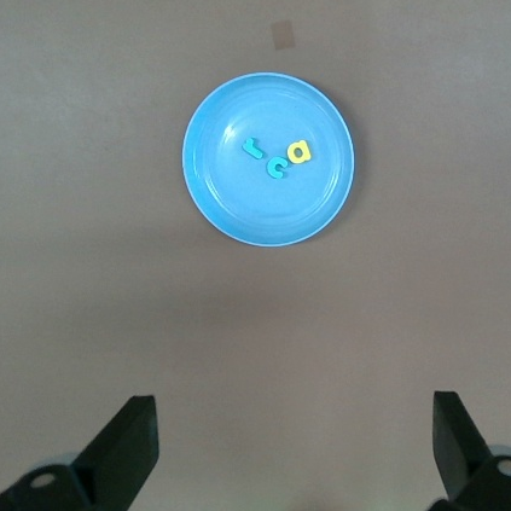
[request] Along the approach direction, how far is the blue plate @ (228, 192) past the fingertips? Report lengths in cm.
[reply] 40.4
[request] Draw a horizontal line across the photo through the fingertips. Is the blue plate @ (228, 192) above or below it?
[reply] above
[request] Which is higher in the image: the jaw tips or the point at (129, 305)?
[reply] the point at (129, 305)
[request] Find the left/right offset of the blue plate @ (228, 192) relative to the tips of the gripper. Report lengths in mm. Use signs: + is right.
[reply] -108
